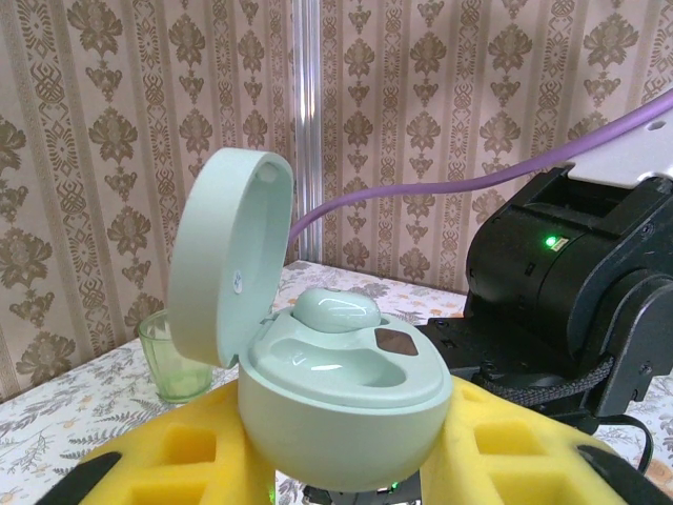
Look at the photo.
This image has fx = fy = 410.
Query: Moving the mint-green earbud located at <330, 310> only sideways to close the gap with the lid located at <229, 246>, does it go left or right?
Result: left
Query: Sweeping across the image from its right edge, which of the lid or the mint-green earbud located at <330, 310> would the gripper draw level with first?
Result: the mint-green earbud
